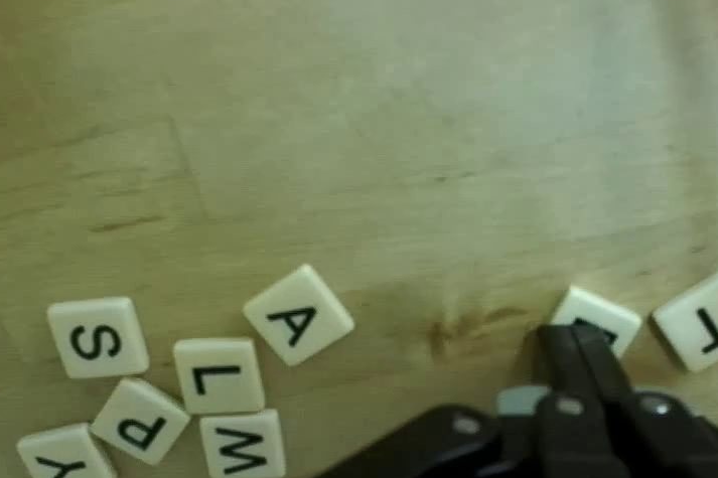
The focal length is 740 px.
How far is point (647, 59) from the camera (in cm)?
14.8
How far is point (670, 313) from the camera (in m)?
0.17
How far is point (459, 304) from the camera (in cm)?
17.1
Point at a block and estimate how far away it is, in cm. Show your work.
Position in the image: (298, 315)
Endpoints: (264, 340), (333, 293)
Span in the image = sqrt((333 - 264)^2 + (340 - 293)^2) = 83 px
True span: about 2.0 cm
Depth = focal length * true span / span in the image = 740 * 2.0 / 83 = 17.8 cm
